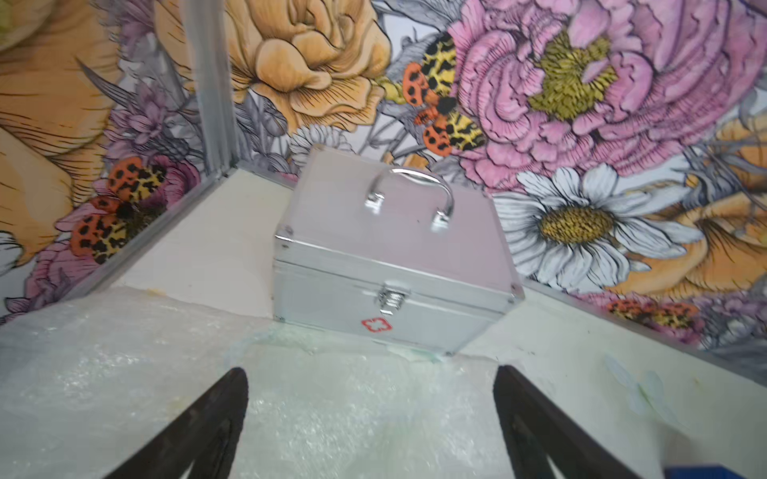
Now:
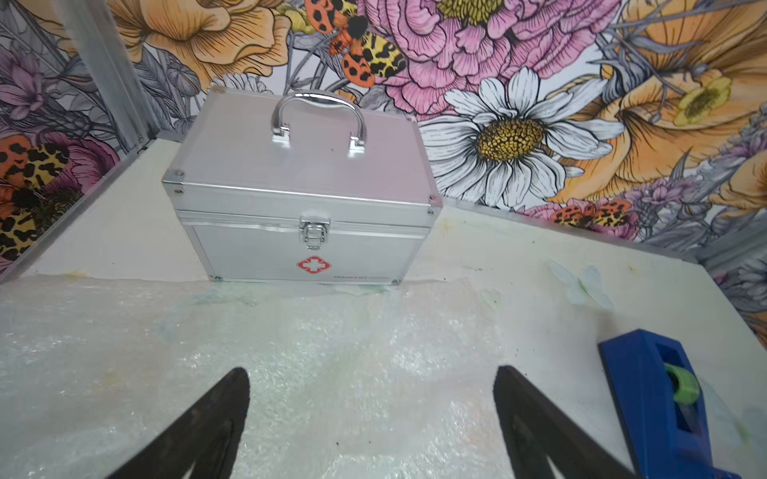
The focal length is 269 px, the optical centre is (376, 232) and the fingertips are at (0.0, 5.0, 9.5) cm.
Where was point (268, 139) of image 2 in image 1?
[361, 203]
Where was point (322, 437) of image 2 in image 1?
out of view
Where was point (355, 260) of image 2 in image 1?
[418, 328]
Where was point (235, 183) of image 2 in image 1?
[335, 247]
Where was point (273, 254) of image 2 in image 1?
[344, 309]
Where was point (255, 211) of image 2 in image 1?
[345, 273]
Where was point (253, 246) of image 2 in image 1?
[329, 299]
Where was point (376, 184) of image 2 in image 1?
[460, 264]
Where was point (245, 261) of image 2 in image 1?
[315, 310]
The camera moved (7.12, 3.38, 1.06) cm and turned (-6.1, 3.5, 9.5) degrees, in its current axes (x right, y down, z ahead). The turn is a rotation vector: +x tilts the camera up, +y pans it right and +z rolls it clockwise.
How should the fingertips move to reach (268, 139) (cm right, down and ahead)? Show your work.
Match in image 1: (361, 203)
Lens distortion: small
Corrected for the turn = (361, 203) rotated by (6.1, -3.5, -9.5) degrees = (337, 178)
Parallax in x = 337 − 268 = 69 px
Pixels from centre = 337 − 376 = -39 px
Depth = (focal length × move right − pixels from centre × move ahead) / parallax = (269 × 7.12 − (-39) × 1.06) / 69 = (1915.28 − (-41.34)) / 69 = 1956.62 / 69 = 28.4 cm
Right of the camera ≈ -11.4 cm
Down from the camera ≈ -9.2 cm
Offset = (right, down, depth) − fingertips = (-11.4, -9.2, 28.4) − (0.0, 5.0, 9.5) = (-11.4, -14.2, 18.9) cm
Is that point where the fingertips would close? no
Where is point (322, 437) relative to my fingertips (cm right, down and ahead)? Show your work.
Match in image 1: out of view, so can't triangulate
Estimated depth ≈ 26.7 cm
Right of the camera ≈ -5.3 cm
Down from the camera ≈ 19.1 cm
Offset = (right, down, depth) − fingertips = (-5.3, 19.1, 26.7) − (0.0, 5.0, 9.5) = (-5.3, 14.1, 17.2) cm
Is that point where the fingertips would close? no
